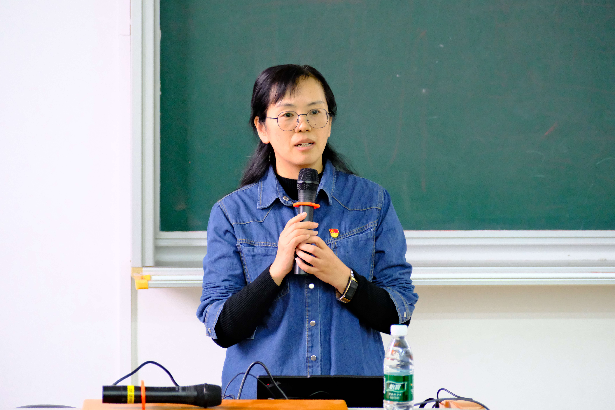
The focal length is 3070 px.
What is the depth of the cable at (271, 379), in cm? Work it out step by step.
Edges: (236, 397), (288, 397)
Real size across the line of sight ≈ 10.7 cm
Size in pixels = 288 - 236 = 52 px
Distance from the camera = focal length × real size / size in pixels = 3070 × 10.7 / 52 = 631.7 cm
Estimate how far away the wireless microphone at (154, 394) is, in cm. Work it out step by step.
Edges: (102, 395), (221, 395)
Real size across the line of sight ≈ 23.7 cm
Size in pixels = 221 - 102 = 119 px
Distance from the camera = focal length × real size / size in pixels = 3070 × 23.7 / 119 = 611.4 cm
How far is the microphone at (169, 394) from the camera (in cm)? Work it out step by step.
Edges: (102, 395), (221, 395)
Real size across the line of sight ≈ 23.6 cm
Size in pixels = 221 - 102 = 119 px
Distance from the camera = focal length × real size / size in pixels = 3070 × 23.6 / 119 = 608.8 cm
